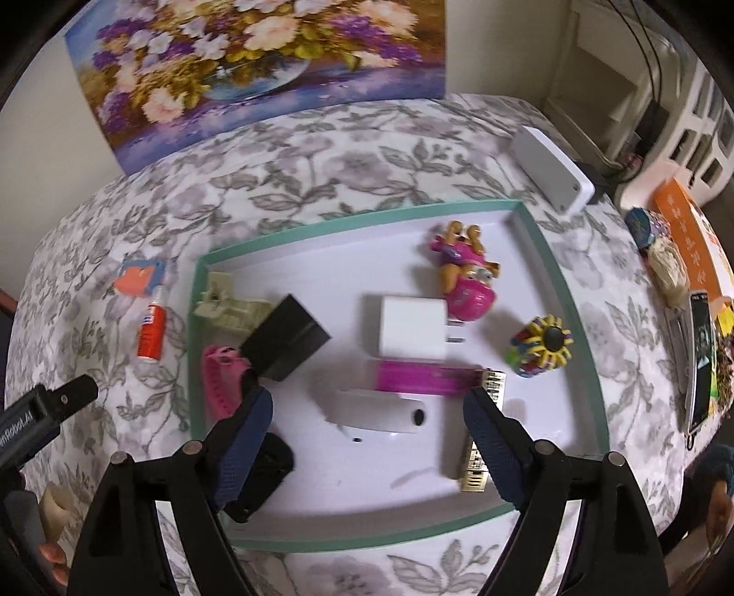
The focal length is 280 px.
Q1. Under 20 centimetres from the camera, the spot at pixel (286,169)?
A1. nope

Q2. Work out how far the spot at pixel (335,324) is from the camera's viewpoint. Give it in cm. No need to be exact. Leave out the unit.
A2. 21

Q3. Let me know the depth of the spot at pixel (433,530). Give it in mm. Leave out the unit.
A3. 136

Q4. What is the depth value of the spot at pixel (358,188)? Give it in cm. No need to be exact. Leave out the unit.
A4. 26

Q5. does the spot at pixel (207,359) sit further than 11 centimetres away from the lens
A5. yep

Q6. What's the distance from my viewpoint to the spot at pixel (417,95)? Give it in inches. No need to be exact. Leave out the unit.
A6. 13

